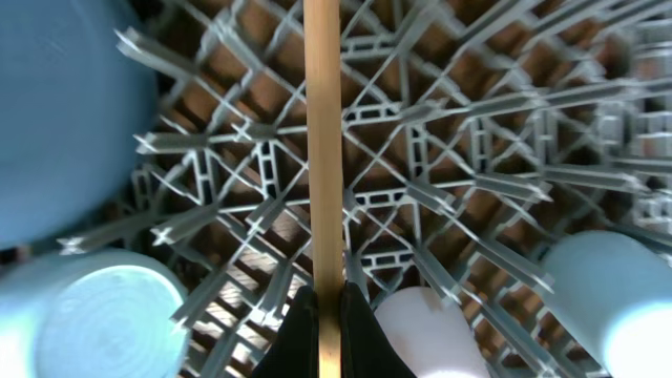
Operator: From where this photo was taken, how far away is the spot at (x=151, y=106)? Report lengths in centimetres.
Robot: 21.8
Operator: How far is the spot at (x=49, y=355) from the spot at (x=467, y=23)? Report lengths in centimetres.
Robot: 33.1
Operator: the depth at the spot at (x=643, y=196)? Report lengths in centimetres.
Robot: 26.4
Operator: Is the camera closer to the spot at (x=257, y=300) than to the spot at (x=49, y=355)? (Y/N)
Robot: N.
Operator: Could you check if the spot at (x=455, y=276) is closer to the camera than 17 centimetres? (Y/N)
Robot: N.
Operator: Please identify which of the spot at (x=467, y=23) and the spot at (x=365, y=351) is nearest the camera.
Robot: spot at (x=365, y=351)
